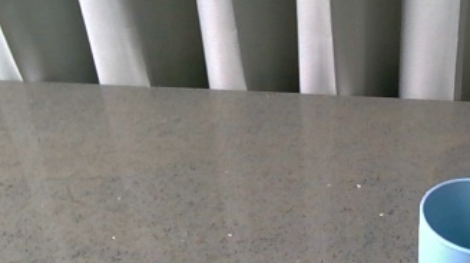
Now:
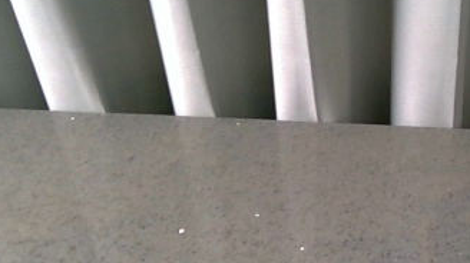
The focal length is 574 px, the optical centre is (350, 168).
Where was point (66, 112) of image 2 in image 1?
[115, 85]
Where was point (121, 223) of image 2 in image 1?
[174, 167]
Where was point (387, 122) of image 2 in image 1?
[396, 95]
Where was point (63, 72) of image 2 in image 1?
[117, 48]
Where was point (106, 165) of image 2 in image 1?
[155, 125]
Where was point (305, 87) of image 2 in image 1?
[327, 63]
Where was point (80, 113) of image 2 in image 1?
[128, 86]
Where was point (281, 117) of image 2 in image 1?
[304, 91]
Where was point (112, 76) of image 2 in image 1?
[158, 53]
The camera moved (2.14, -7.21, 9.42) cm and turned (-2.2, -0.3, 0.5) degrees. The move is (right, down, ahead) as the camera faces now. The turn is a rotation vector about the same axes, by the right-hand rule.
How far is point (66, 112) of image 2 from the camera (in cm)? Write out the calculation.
Same point in image 1: (115, 85)
Lens distortion: small
Without the rotation = (115, 85) rotated by (2.2, 0.3, -0.5) degrees = (116, 65)
Shift in x = 116 - 66 = 50 px
Pixels from centre = 116 - 350 = -234 px
Depth = (focal length * move right - pixels from centre * move ahead) / shift = (574 * 2.14 - (-234) * 9.42) / 50 = (1228.36 - (-2204.28)) / 50 = 3432.64 / 50 = 68.7 cm
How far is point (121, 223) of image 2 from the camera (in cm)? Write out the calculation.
Same point in image 1: (174, 167)
Lens distortion: small
Without the rotation = (174, 167) rotated by (2.2, 0.3, -0.5) degrees = (177, 146)
Shift in y = 146 - 223 = -77 px
Pixels from centre = 146 - 168 = -22 px
Depth = (focal length * move down - pixels from centre * move ahead) / shift = (574 * (-7.21) - (-22) * 9.42) / (-77) = (-4138.54 - (-207.24)) / (-77) = -3931.3 / (-77) = 51.1 cm
